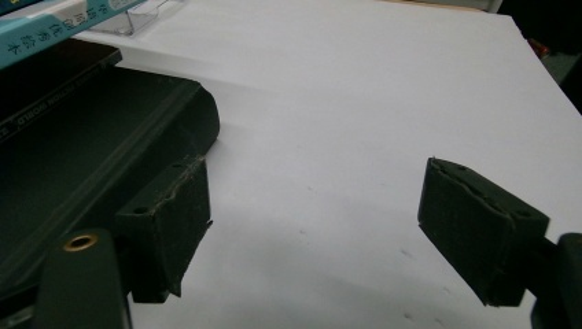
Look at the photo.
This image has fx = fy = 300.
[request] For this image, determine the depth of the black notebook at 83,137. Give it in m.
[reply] About 0.124 m
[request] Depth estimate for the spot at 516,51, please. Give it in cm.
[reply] About 27.1 cm
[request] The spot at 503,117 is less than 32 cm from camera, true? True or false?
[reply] True
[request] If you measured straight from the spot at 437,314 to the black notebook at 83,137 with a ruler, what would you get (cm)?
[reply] About 16.0 cm
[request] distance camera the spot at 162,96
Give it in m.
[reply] About 0.145 m
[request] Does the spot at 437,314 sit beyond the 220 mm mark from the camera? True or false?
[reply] False
